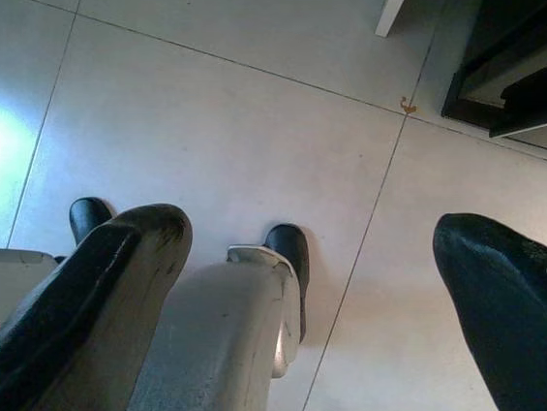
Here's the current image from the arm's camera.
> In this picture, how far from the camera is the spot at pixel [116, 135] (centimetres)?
64.9 cm
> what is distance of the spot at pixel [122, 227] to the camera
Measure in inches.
3.0 in
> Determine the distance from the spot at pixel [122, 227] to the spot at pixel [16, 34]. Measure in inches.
29.6 in
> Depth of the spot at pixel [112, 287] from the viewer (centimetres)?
6.5 cm
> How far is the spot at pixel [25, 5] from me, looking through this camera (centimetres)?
64.1 cm
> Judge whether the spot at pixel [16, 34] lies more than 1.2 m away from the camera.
no
